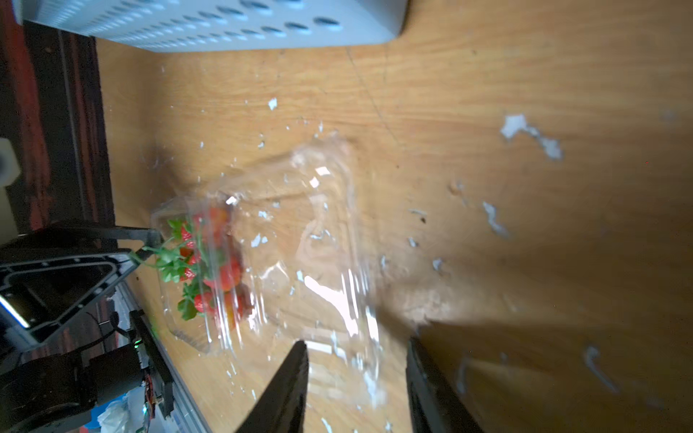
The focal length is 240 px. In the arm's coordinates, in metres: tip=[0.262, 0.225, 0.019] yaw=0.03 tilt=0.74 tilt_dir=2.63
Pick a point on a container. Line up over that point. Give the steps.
Container: at (273, 224)
Spot straight below the gripper: (371, 334)
Offset right in the image: about -0.070 m
Offset up in the image: about 0.040 m
Image right, in the arm's axes = (cos(yaw), sin(yaw)) = (cos(0.03), sin(0.03)) = (1.000, 0.030)
Image up, in the arm's axes = (-sin(yaw), cos(yaw)) = (-0.030, 1.000)
Move = offset right * image right + offset up * image up = -0.070 * (1.000, 0.030) + 0.040 * (-0.030, 1.000) = (-0.071, 0.038) m
New position = tip + move = (0.262, 0.225) + (-0.071, 0.038) = (0.191, 0.263) m
Distance to move = sqrt((-0.071)^2 + 0.038^2) = 0.081 m
Lined up before the move (within 0.02 m)? 0.081 >= 0.02, so no
